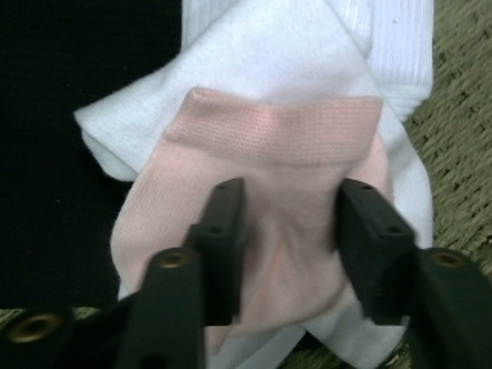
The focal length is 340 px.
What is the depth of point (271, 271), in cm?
10.5
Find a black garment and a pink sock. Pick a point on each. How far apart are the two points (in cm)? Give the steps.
Black garment: pixel (28, 199), depth ≈ 11.0 cm
Pink sock: pixel (297, 148), depth ≈ 9.8 cm
Offset across the image ≈ 8.9 cm
Depth offset = 11.0 - 9.8 = 1.2 cm
Straight-line distance = √(offset across the image² + depth offset²) = √(8.9² + 1.2²) = 9.0 cm
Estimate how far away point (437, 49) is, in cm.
14.8
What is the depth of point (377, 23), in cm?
13.7
